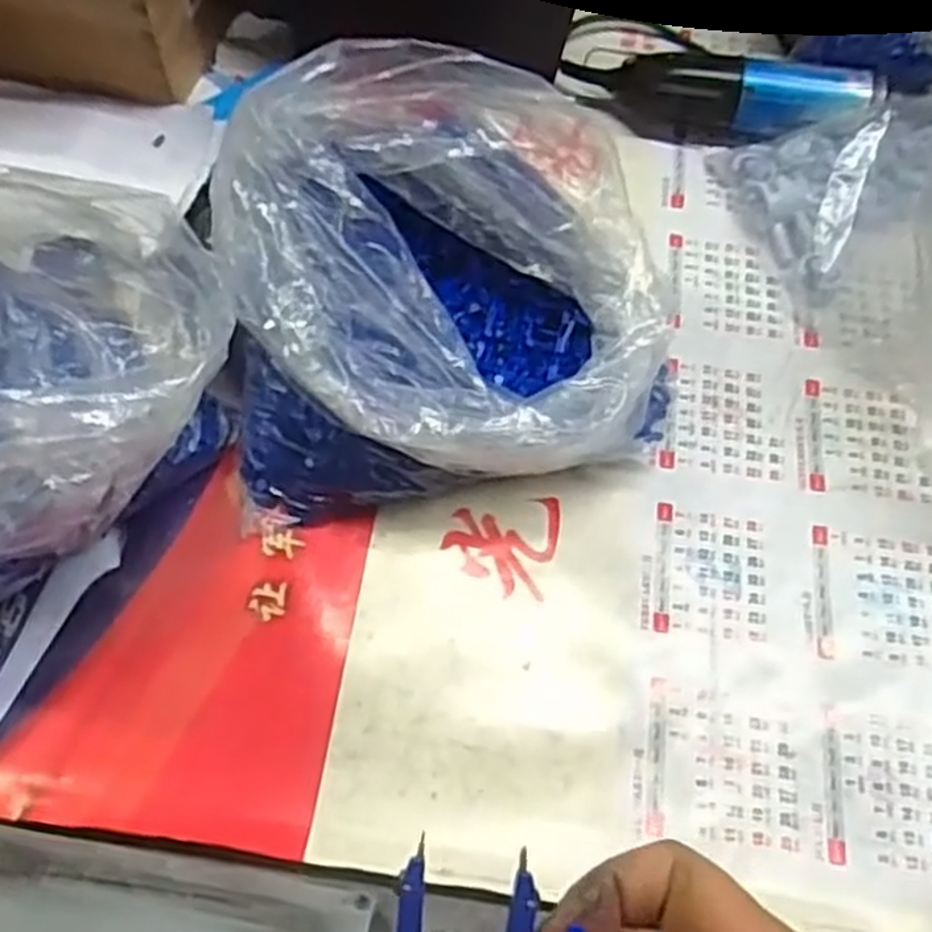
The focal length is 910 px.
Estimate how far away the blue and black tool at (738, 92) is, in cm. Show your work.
Edges: (561, 74), (873, 74)
True span across the view ~ 17.7 cm
Span in the image = 873 - 561 = 312 px
Depth = focal length * true span / span in the image = 910 * 17.7 / 312 = 51.6 cm
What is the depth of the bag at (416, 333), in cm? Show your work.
Edges: (422, 40), (422, 495)
True span across the view ~ 20.0 cm
Span in the image = 495 - 40 = 455 px
Depth = focal length * true span / span in the image = 910 * 20.0 / 455 = 40.0 cm
